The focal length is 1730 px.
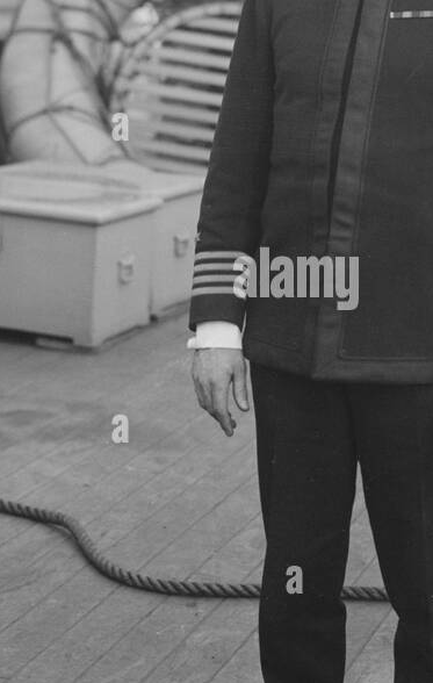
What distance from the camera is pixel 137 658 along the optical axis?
3.72 m

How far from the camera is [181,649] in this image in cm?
378

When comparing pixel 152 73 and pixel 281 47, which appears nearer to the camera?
pixel 281 47

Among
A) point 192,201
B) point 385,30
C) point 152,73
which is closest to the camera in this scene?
point 385,30

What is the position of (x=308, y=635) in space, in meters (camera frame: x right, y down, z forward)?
(0.15, 0.48, 2.82)

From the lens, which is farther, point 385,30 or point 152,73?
point 152,73

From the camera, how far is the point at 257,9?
2.69 m

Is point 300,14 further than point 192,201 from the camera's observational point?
No

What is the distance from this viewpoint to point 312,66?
8.52 ft

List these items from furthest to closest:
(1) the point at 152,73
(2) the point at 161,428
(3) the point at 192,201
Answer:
(1) the point at 152,73
(3) the point at 192,201
(2) the point at 161,428

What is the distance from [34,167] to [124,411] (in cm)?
216

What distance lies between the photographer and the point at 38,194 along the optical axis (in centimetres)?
695

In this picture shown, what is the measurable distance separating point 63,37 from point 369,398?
6.66m

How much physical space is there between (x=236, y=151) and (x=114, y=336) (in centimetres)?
421

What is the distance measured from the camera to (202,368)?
2.72m

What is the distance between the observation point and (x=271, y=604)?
2.81m

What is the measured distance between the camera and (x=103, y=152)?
8523 mm

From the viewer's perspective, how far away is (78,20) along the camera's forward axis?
906 cm

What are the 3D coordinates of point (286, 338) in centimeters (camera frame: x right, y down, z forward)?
(11, 0, 265)

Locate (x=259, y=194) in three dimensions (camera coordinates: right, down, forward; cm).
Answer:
(7, -23, 274)

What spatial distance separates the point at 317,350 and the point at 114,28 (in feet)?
22.5

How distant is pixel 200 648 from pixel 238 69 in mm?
1542

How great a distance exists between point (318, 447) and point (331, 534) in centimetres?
16
